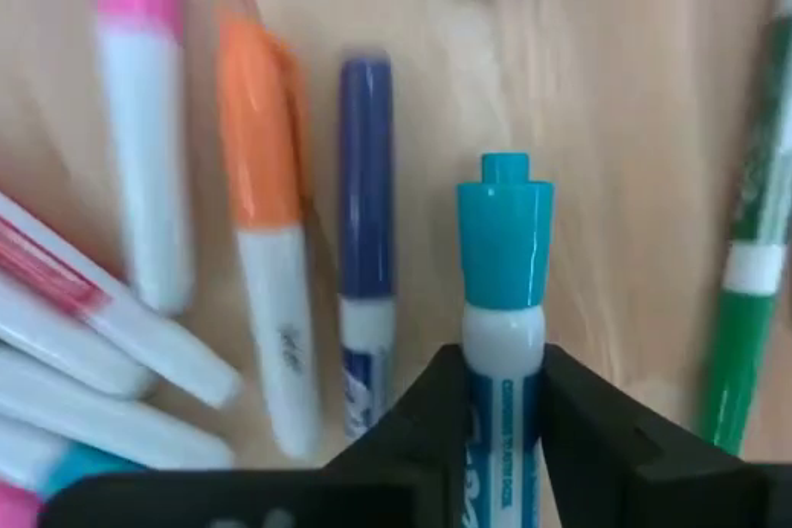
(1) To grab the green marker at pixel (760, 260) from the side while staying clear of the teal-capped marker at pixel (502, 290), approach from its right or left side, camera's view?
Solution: Right.
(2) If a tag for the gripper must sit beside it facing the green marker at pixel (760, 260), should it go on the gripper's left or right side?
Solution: Right.
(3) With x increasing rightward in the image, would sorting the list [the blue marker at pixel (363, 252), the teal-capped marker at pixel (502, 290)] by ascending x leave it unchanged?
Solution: Yes.
